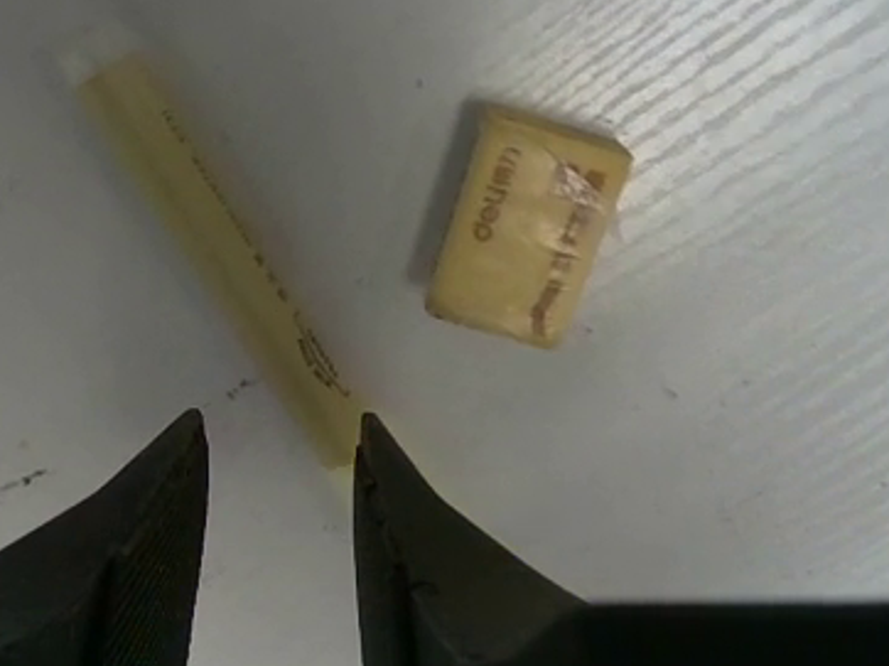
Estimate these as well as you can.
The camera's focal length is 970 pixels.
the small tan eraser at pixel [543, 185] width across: 1 inch
